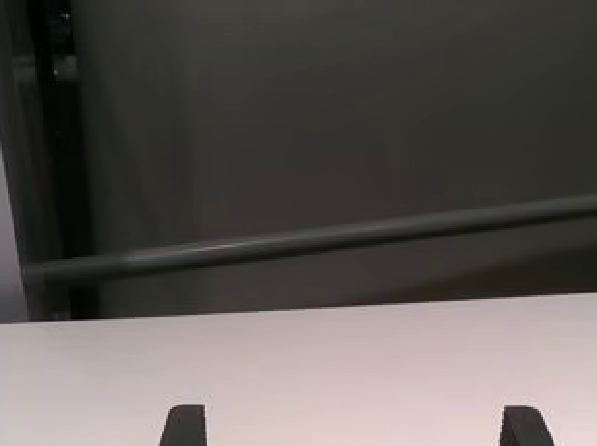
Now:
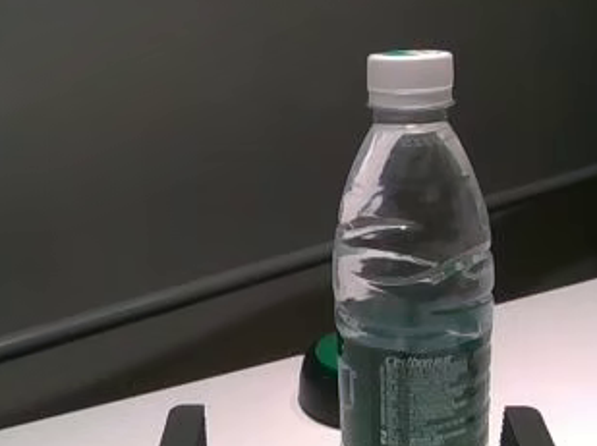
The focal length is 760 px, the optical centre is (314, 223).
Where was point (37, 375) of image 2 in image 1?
[297, 279]
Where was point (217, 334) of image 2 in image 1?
[475, 271]
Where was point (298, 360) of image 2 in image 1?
out of view
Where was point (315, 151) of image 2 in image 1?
out of view
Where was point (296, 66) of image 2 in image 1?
out of view
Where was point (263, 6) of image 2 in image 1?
out of view
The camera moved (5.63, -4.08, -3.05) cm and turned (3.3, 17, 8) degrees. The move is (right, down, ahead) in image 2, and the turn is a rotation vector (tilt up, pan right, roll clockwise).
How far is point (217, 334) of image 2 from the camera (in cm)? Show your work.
Same point in image 1: (475, 271)
Lens distortion: small
With the camera's turn undone = (475, 271) rotated by (-3.3, -17, -8) degrees = (256, 307)
Parallax in x = 256 - 217 = 39 px
Pixels from centre = 256 - 314 = -58 px
Depth = (focal length * move right - pixels from centre * move ahead) / parallax = (760 * 5.63 - (-58) * (-3.05)) / 39 = (4278.8 - 176.9) / 39 = 4101.9 / 39 = 105.2 cm
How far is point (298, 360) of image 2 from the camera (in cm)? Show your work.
Same point in image 1: out of view, so can't triangulate
Estimated depth: about 53.5 cm
